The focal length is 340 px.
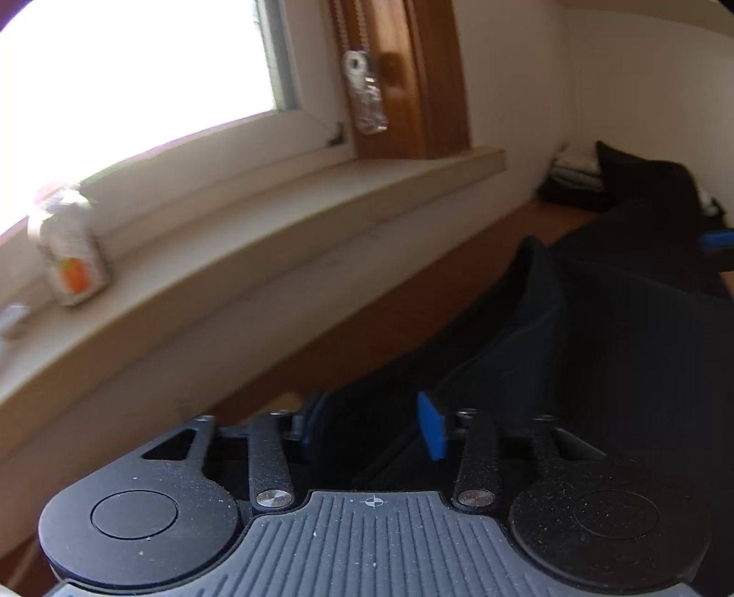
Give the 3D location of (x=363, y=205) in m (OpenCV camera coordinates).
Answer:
(-0.008, -0.080, 0.247)

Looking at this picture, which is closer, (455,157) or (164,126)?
(164,126)

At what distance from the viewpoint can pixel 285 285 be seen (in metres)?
0.26

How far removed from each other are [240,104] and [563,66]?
695mm

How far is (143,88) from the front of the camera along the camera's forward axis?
8.29 inches

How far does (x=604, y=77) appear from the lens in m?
0.54

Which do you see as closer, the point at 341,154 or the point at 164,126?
the point at 164,126

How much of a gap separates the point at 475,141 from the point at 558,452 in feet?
1.31

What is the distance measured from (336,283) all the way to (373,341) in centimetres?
6.0

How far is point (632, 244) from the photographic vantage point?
343mm

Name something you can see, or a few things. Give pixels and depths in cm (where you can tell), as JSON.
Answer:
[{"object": "windowsill", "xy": [285, 257], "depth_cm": 21.4}, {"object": "small orange-labelled bottle", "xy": [69, 253]}]

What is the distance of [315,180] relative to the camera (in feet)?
1.02

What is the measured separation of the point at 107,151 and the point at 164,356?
196 mm

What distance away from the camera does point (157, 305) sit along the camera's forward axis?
16.3 cm

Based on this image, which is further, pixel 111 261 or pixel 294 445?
pixel 111 261

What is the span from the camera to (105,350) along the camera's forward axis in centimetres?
14.4

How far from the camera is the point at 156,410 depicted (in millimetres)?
207

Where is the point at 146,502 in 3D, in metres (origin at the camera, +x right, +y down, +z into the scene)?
(-0.047, 0.038, 0.051)
